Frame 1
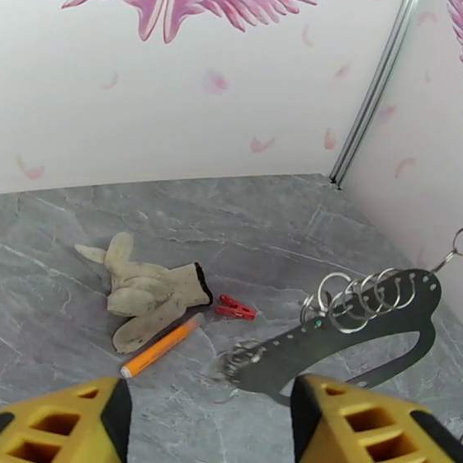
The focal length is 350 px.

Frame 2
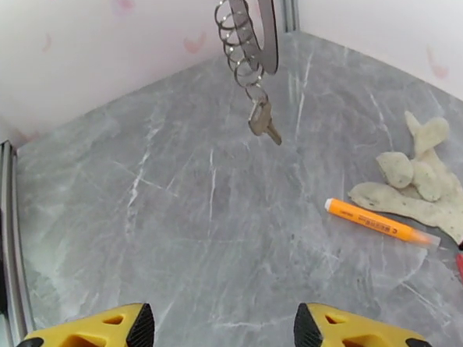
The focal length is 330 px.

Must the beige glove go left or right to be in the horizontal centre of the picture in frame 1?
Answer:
right
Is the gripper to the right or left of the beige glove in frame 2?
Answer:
left
